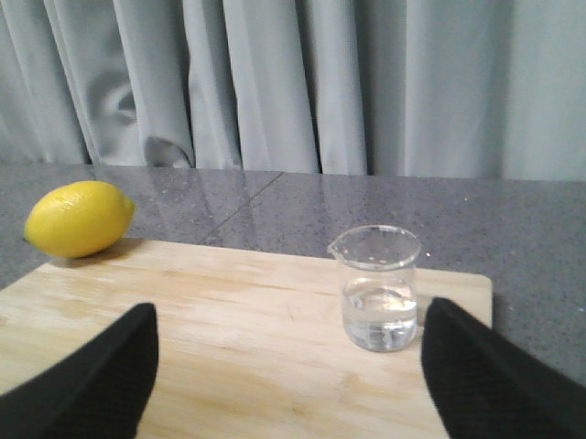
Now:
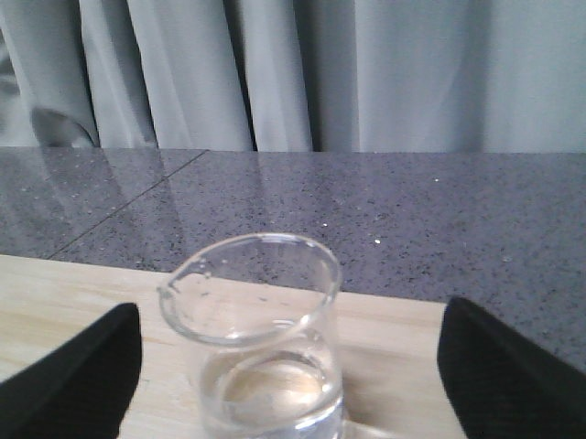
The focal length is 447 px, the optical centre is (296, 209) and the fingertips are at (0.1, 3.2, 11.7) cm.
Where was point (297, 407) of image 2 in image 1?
[394, 310]
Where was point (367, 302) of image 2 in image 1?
[422, 272]
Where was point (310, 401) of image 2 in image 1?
[401, 308]
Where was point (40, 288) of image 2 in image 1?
[209, 261]
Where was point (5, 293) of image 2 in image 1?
[188, 264]
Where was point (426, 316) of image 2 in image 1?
[459, 280]
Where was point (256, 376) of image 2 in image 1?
[370, 298]
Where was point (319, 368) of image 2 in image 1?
[403, 296]
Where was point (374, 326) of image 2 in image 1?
[427, 285]
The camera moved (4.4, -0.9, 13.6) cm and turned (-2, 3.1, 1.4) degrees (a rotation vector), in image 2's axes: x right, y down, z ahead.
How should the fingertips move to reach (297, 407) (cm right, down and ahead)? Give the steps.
In image 1: (394, 310)
Lens distortion: small
With the camera's turn undone = (394, 310) rotated by (2, -3.1, -1.4) degrees = (371, 291)
Disparity in y = 291 - 407 = -116 px
Pixels from centre = 291 - 209 = 82 px
Depth = (focal length * move down - pixels from centre * move ahead) / disparity = (447 * (-0.9) - 82 * 13.6) / (-116) = (-402.3 - 1115.2) / (-116) = -1517.5 / (-116) = 13.1 cm
Right of the camera = (x - centre x) * depth / focal length = (297 - 296) * 13.1 / 447 = 0.0 cm
Down from the camera = (y - centre y) * depth / focal length = (407 - 209) * 13.1 / 447 = 5.8 cm
From the fingertips = (right, down, depth) - fingertips = (0.0, 5.8, 13.1) - (0.1, 3.2, 11.7) = (-0.1, 2.6, 1.4) cm
Between the fingers? no
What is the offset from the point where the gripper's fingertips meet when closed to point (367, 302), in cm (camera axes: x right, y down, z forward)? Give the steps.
In image 1: (422, 272)
Lens distortion: small
With the camera's turn undone = (422, 272) rotated by (2, -3.1, -1.4) degrees = (397, 253)
Disparity in y = 253 - 302 = -49 px
Pixels from centre = 253 - 209 = 44 px
Depth = (focal length * move down - pixels from centre * move ahead) / disparity = (447 * (-0.9) - 44 * 13.6) / (-49) = (-402.3 - 598.4) / (-49) = -1000.7 / (-49) = 20.4 cm
Right of the camera = (x - centre x) * depth / focal length = (367 - 296) * 20.4 / 447 = 3.2 cm
Down from the camera = (y - centre y) * depth / focal length = (302 - 209) * 20.4 / 447 = 4.2 cm
From the fingertips = (right, down, depth) - fingertips = (3.2, 4.2, 20.4) - (0.1, 3.2, 11.7) = (3.1, 1.0, 8.7) cm
Between the fingers? no
